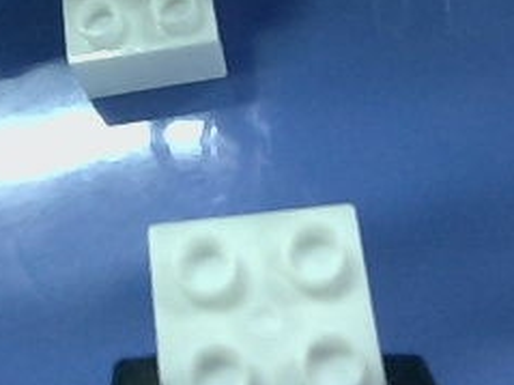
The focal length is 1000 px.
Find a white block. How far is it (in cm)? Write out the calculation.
Pixel: (269, 351)
Edges: (157, 337), (370, 312)
Size in the image = sqrt((370 - 157)^2 + (337 - 312)^2) = 214 px
True size: about 2.9 cm
Depth = focal length * true size / size in the image = 1000 * 2.9 / 214 = 13.6 cm
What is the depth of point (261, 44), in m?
0.219
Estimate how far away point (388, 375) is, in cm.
15.1
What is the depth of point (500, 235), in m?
0.196
